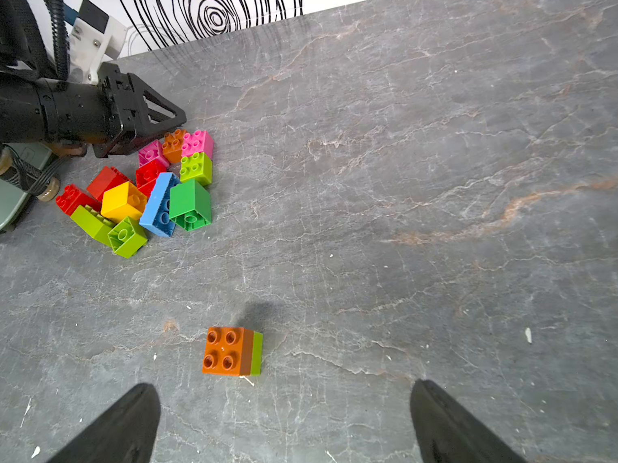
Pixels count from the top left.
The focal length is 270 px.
Question: Horizontal alignment with the yellow brick at pixel column 122, row 199 requires moving which way, left or right?
Answer: left

Question: Along the gripper's axis, how far is the yellow brick at pixel column 122, row 199 ahead of the jaws in inches?
Answer: 9.6 inches

Question: For the orange brick at pixel column 228, row 341, what's the left/right correction for the gripper in inches?
Answer: left by 1.7 inches

Question: What's the forward offset of the orange brick at pixel column 228, row 341 from the fingertips along the tool axis in inches?
Answer: 3.5 inches

